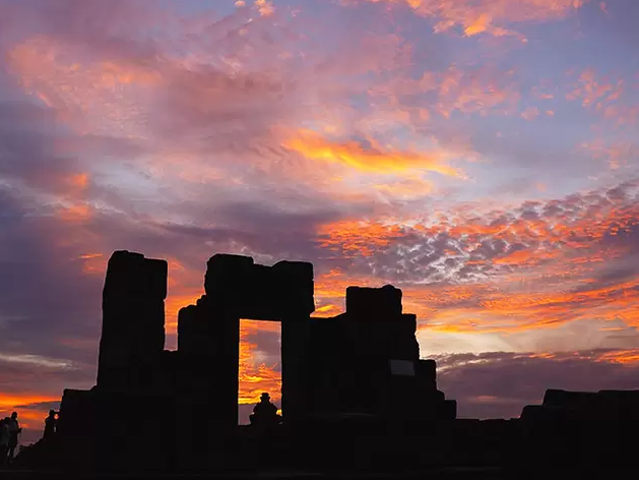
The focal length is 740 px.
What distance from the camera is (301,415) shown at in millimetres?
12837

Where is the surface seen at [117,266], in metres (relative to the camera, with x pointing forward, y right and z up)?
(15.08, -4.20, -0.57)

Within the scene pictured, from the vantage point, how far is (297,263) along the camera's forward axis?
18381 mm

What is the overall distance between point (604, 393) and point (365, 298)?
628 cm

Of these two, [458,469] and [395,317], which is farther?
[395,317]

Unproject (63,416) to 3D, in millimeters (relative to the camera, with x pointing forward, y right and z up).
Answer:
(11594, -4083, -2816)

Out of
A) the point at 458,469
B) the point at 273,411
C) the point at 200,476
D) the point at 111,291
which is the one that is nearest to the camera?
the point at 200,476

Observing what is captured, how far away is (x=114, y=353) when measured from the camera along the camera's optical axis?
14.9 metres

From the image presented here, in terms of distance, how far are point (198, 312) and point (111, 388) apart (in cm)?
498

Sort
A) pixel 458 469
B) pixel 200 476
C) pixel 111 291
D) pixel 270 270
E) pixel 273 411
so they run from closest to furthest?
pixel 200 476
pixel 458 469
pixel 111 291
pixel 270 270
pixel 273 411

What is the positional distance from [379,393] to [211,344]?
13.6 ft

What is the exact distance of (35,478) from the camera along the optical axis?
26.4 ft

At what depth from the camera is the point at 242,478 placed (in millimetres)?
8991

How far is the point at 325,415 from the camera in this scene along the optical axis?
1287 cm

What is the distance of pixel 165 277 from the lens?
15.5 m

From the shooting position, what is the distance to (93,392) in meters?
11.9

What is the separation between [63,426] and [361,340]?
845 cm

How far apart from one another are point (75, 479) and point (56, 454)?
4.01 metres

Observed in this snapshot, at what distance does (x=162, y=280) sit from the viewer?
50.6ft

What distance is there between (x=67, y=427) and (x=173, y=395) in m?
1.94

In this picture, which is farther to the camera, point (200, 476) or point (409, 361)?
point (409, 361)

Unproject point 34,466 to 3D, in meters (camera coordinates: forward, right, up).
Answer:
(12.24, -4.81, -3.81)

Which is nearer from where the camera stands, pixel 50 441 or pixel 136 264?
pixel 50 441
